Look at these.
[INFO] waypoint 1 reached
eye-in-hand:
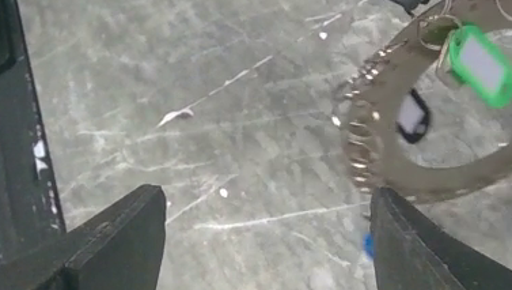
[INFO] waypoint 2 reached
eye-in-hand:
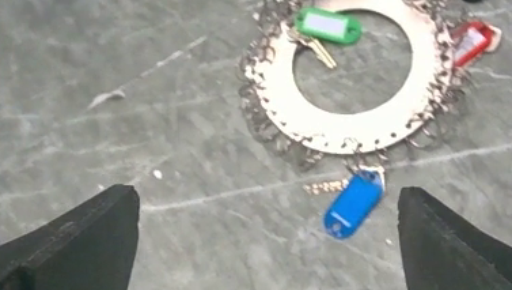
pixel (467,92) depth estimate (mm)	385
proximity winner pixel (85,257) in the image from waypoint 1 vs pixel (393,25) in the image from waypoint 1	pixel (85,257) in the image from waypoint 1
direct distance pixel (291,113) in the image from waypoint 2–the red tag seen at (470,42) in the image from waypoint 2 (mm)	132
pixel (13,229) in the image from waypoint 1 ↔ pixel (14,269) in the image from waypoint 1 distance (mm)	440
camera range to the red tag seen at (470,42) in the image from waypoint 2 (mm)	393
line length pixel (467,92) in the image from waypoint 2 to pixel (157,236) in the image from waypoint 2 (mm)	232
